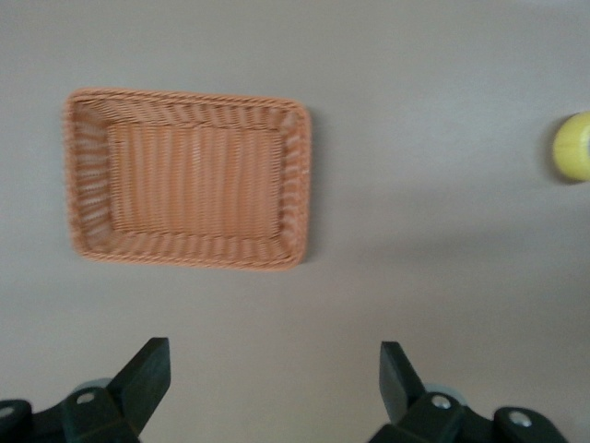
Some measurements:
Query: Is distance camera to the brown basket located at (300,184) smaller than 800mm?
Result: Yes
Query: Tell me the distance between the camera and the spot at pixel (266,48). (Unit: millimetres) A rough figure will do.
Result: 541mm
Query: How far is the spot at pixel (55,155) from where the picture was taken in millimetres? A rough figure will do.
Result: 556mm
Query: Please give distance of the brown basket located at (300,184) from the spot at pixel (55,155). (Unit: millimetres) A rough figure will do.
Result: 390mm
Query: Work out how far the spot at pixel (347,28) is from the camera's viewpoint. (Unit: millimetres) A rough figure will do.
Result: 539mm
Query: Taking 400mm as the threshold, is the spot at pixel (443,326) beyond it from the camera?
Result: Yes
Query: Camera distance of the spot at pixel (119,179) in millimetres? A rough figure will do.
Result: 564mm
Query: Compute the norm of the vector from the spot at pixel (266,48) to the spot at pixel (347,28). (Unit: millimetres) A rough figure will do.
Result: 126mm
